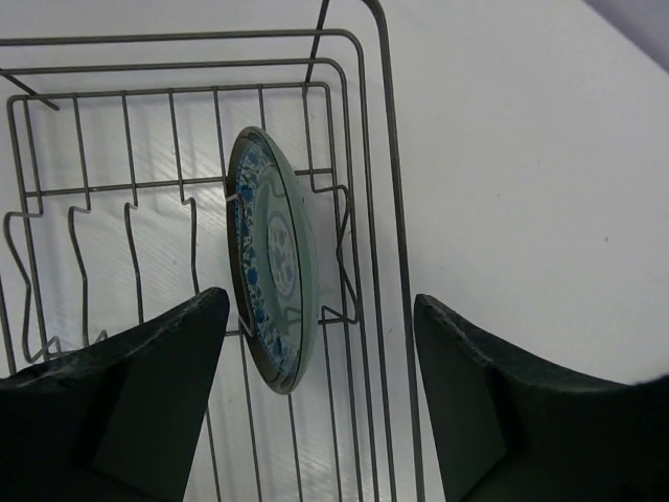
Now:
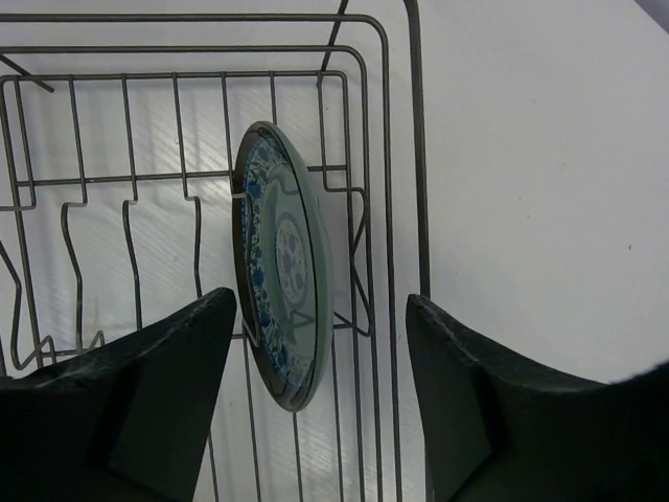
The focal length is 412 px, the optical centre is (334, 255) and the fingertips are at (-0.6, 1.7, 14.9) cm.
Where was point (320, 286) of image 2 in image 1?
[304, 275]
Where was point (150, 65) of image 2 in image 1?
[147, 82]
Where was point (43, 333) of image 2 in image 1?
[50, 334]
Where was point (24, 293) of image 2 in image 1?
[32, 295]
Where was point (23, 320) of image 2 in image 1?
[32, 321]
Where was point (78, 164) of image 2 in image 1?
[82, 175]
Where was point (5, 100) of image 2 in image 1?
[15, 118]
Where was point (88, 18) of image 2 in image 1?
[90, 41]
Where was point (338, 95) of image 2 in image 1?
[322, 104]
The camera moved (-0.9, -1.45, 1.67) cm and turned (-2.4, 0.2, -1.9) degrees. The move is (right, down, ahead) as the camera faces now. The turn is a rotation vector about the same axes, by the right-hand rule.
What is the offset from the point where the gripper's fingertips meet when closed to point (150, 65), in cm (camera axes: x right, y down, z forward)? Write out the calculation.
Match in image 1: (147, 82)
Lens distortion: small
With the camera's turn undone = (147, 82) rotated by (2.4, -0.2, 1.9) degrees = (148, 55)
Disparity in y = 55 - 65 = -10 px
Pixels from centre = 55 - 255 = -200 px
Depth = (focal length * move down - pixels from centre * move ahead) / disparity = (412 * (-1.45) - (-200) * 1.67) / (-10) = (-597.4 - (-334)) / (-10) = -263.4 / (-10) = 26.3 cm
Right of the camera: about -12.0 cm
Down from the camera: about -12.3 cm
From the fingertips = (right, down, depth) - fingertips = (-12.0, -12.3, 26.3) - (-0.6, 1.7, 14.9) = (-11.4, -14.0, 11.4) cm
Between the fingers? no
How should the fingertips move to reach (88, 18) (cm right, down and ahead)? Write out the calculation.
Match in image 1: (90, 41)
Lens distortion: small
With the camera's turn undone = (90, 41) rotated by (2.4, -0.2, 1.9) degrees = (90, 10)
Disparity in y = 10 - 18 = -8 px, too small to triangulate
Depth: about 24.3 cm
Right of the camera: about -14.8 cm
Down from the camera: about -14.2 cm
From the fingertips = (right, down, depth) - fingertips = (-14.8, -14.2, 24.3) - (-0.6, 1.7, 14.9) = (-14.2, -15.9, 9.4) cm
Between the fingers? no
